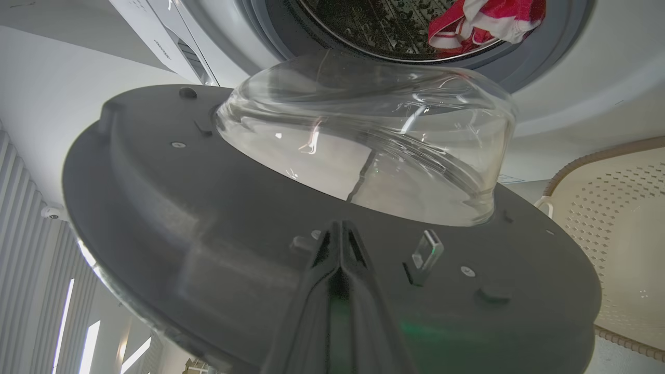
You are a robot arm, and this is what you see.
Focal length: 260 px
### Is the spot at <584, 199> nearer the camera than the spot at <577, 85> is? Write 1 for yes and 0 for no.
0

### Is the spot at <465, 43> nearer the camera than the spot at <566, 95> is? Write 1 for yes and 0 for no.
0

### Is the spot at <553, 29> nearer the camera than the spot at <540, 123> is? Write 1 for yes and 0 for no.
1

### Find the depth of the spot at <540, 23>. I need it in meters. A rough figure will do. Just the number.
0.26

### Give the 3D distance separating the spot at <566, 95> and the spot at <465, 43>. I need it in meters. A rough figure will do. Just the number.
0.16

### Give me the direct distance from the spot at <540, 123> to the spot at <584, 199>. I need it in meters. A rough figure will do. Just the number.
0.16

